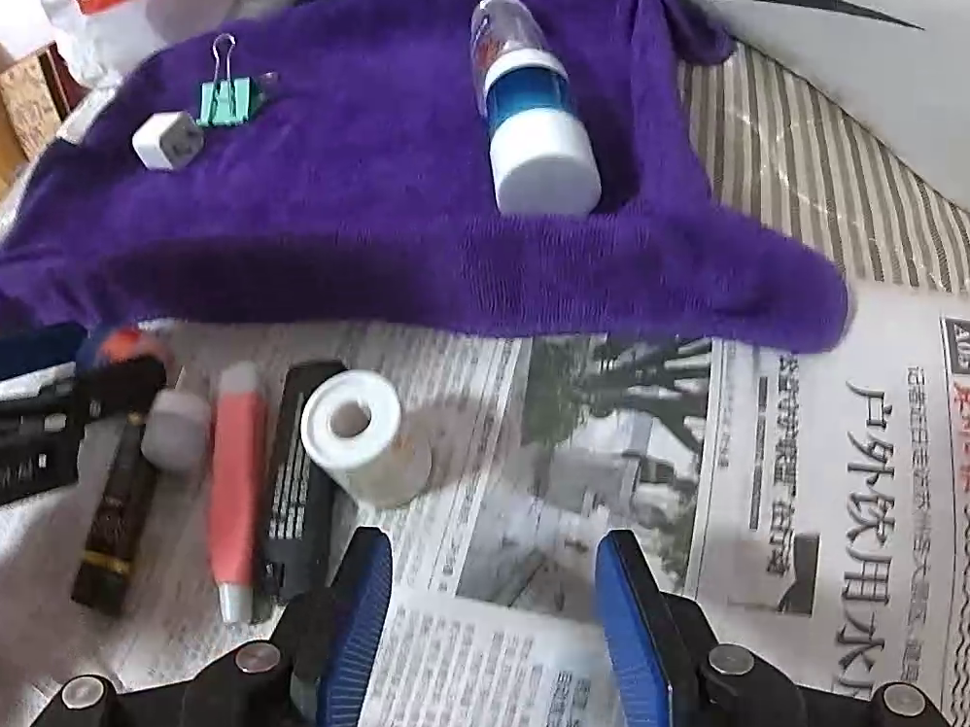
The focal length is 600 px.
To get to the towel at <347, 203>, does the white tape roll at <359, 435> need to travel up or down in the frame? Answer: Up.
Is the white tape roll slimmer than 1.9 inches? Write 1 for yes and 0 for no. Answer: 1
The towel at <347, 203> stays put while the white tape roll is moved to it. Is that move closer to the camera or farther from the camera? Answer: Farther.
